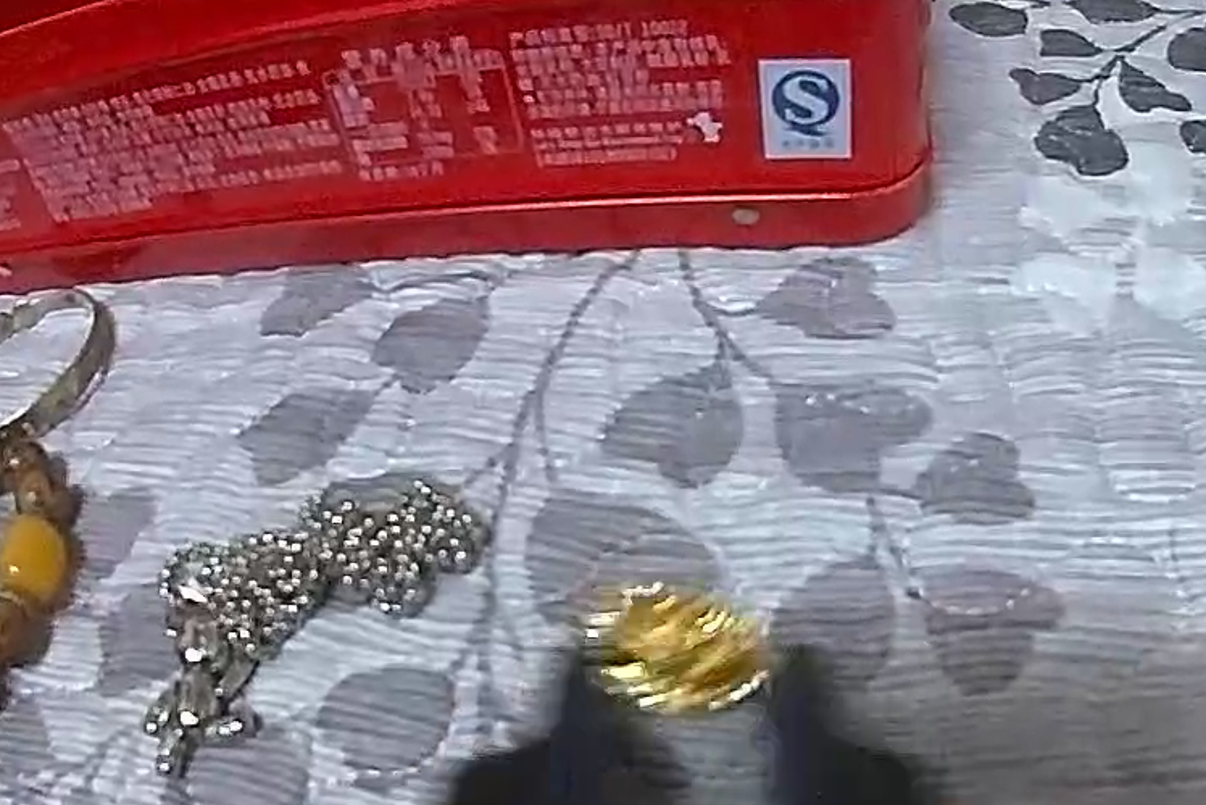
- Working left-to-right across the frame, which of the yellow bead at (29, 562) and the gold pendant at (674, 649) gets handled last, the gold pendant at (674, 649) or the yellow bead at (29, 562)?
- The gold pendant
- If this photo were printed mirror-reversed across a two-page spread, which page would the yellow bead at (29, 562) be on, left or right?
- Right
